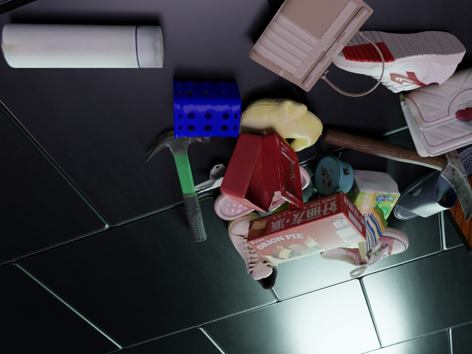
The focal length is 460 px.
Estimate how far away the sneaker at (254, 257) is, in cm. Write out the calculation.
Edge pixels: (240, 217), (266, 289)
Actual size parallel to the image plane ≈ 18.4 cm
Size in the image = √((266 - 240)² + (289 - 217)²) = 77 px
Distance = focal length × actual size / size in the image = 460 × 18.4 / 77 = 109.9 cm
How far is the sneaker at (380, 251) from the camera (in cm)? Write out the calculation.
Edge pixels: (325, 259), (399, 230)
Actual size parallel to the image plane ≈ 20.4 cm
Size in the image = √((399 - 325)² + (259 - 230)²) = 79 px
Distance = focal length × actual size / size in the image = 460 × 20.4 / 79 = 118.8 cm
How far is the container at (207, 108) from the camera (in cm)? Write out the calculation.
Edge pixels: (173, 108), (241, 108)
Actual size parallel to the image plane ≈ 12.0 cm
Size in the image = 241 - 173 = 68 px
Distance = focal length × actual size / size in the image = 460 × 12.0 / 68 = 81.2 cm
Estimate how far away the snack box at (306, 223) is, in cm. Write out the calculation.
Edge pixels: (247, 243), (360, 212)
Actual size parallel to the image plane ≈ 25.2 cm
Size in the image = √((360 - 247)² + (243 - 212)²) = 117 px
Distance = focal length × actual size / size in the image = 460 × 25.2 / 117 = 99.1 cm
